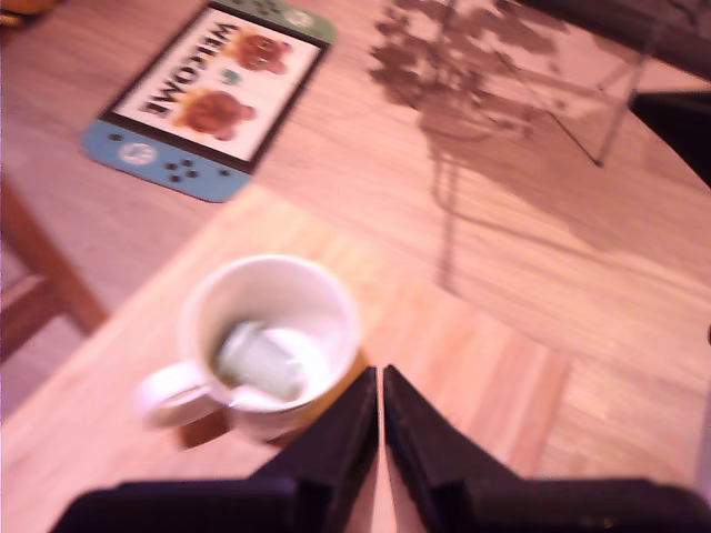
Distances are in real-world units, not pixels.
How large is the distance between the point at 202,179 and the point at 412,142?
0.613 m

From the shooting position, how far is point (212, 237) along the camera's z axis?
13.85 inches

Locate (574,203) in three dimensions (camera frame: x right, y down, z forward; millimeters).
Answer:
(631, -197, 1470)

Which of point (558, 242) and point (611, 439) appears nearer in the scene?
point (611, 439)

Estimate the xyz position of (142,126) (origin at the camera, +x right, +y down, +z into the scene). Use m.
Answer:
(-0.572, -0.385, 1.335)

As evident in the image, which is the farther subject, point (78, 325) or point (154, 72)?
point (154, 72)

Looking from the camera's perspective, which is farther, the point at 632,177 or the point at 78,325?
the point at 632,177

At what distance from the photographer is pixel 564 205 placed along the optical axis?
57.43 inches

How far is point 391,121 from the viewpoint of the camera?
151.9 cm

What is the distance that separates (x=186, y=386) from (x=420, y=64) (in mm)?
1666

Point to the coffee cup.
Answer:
[272, 339]

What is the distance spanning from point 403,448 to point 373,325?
24.5 centimetres

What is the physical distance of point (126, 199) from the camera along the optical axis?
1.218 metres

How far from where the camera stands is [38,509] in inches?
9.88

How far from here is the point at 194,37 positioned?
60.86 inches

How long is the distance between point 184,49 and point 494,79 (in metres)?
1.006

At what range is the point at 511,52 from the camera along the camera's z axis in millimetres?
1818

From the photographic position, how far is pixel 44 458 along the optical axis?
0.865 ft
